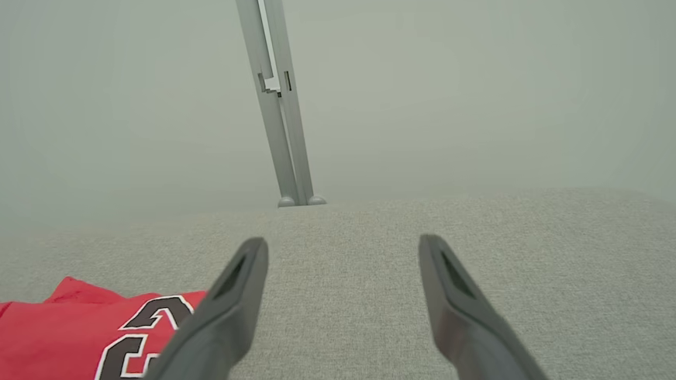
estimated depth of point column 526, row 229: 41.2 centimeters
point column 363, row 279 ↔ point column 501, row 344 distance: 29.0 centimeters
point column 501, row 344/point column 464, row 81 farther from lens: point column 464, row 81
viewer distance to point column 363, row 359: 27.4 centimeters
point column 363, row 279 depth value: 35.6 centimeters
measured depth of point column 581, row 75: 68.7 centimeters
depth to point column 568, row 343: 27.0 centimeters
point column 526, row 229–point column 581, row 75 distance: 43.2 centimeters
